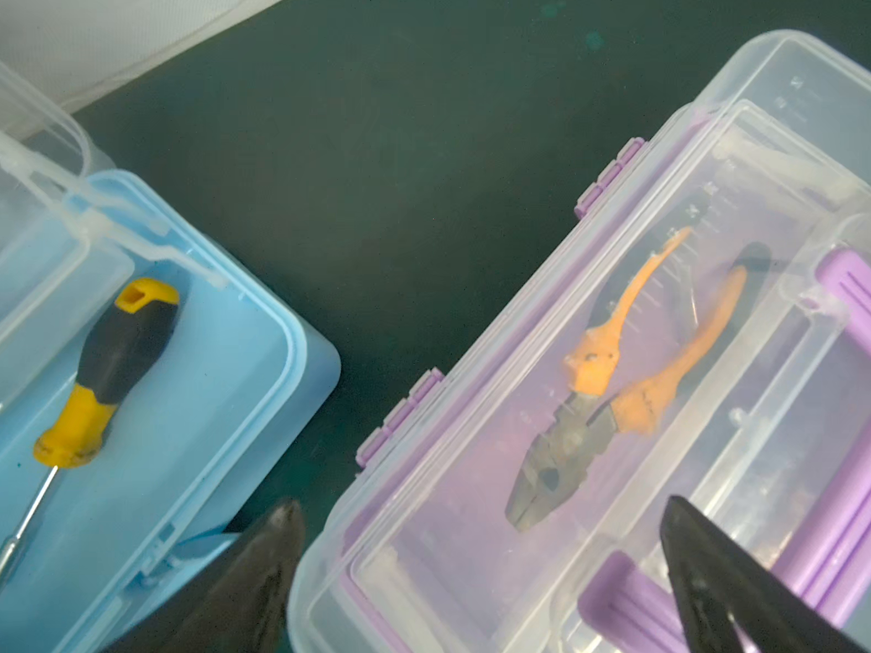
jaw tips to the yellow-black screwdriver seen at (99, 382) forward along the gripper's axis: 0.110 meters
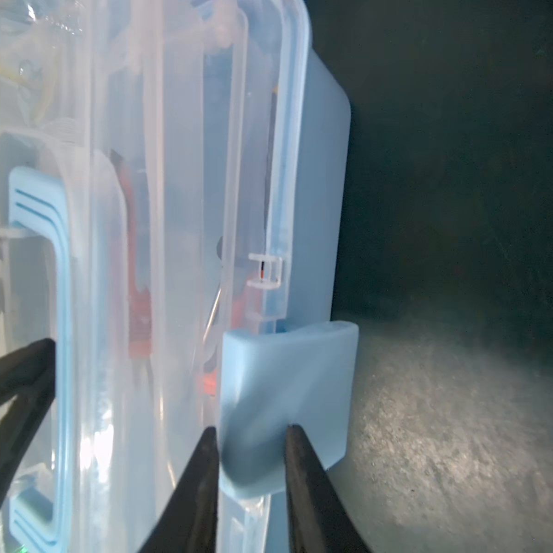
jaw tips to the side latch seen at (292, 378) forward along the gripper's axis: 0.009 meters
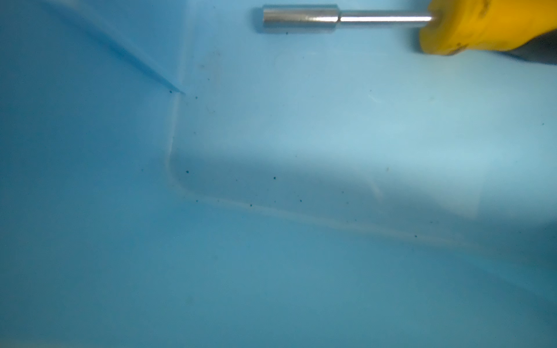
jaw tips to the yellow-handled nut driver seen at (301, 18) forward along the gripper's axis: 0.033 meters
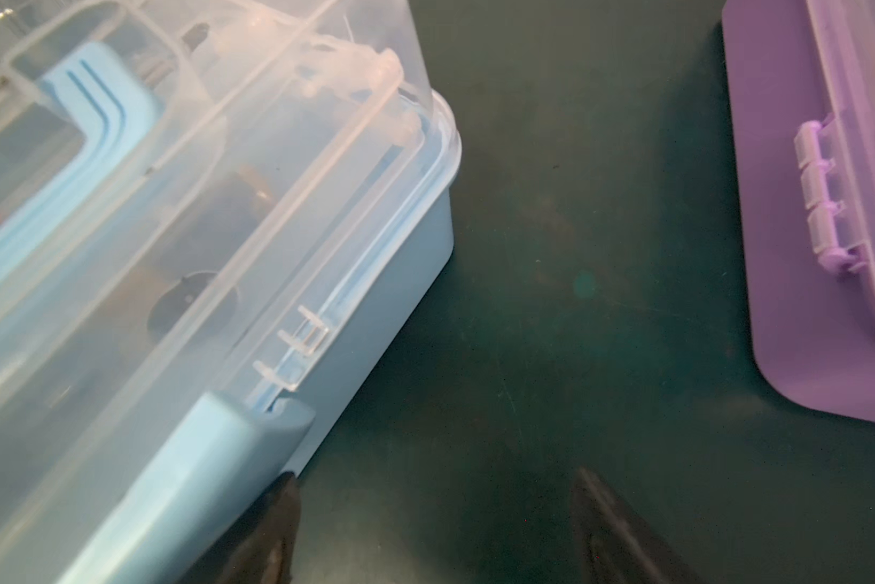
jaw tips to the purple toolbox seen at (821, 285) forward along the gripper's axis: 0.049 meters
